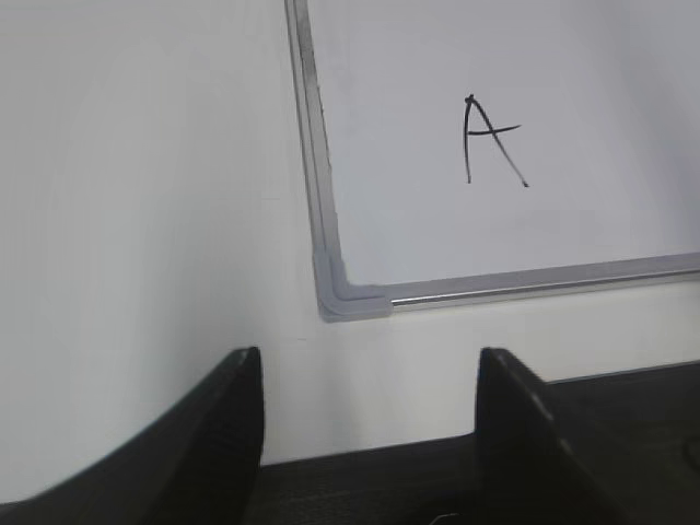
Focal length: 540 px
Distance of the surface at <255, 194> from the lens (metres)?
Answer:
0.399
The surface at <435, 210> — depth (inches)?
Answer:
15.6
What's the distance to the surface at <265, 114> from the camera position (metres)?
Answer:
0.429
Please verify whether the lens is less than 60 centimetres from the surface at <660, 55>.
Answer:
Yes
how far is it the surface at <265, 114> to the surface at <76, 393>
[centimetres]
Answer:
24.0
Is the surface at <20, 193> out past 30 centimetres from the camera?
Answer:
Yes
